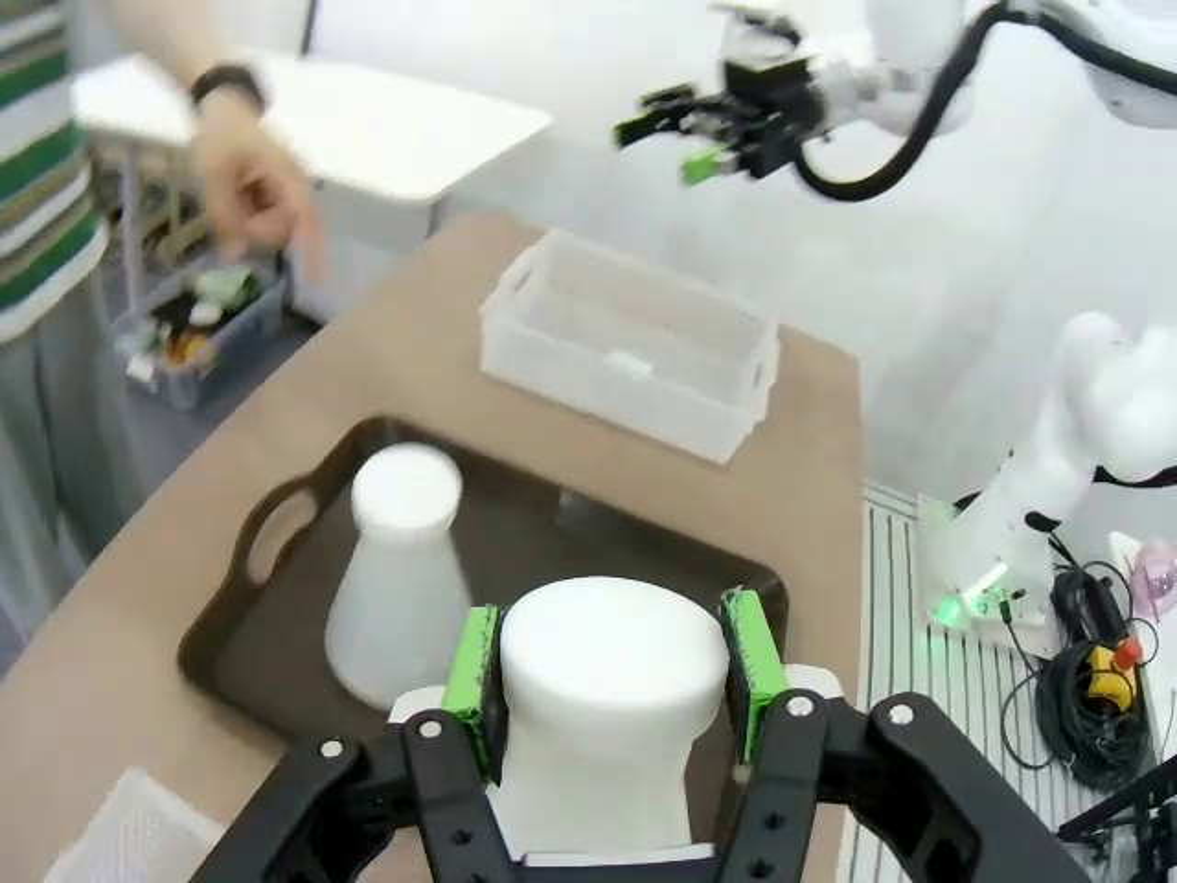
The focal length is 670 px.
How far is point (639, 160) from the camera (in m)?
1.44
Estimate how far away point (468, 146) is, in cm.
109.7
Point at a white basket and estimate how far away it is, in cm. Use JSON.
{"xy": [594, 317], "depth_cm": 78.2}
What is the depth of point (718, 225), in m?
1.46
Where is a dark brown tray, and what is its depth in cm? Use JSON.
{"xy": [525, 532], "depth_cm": 53.3}
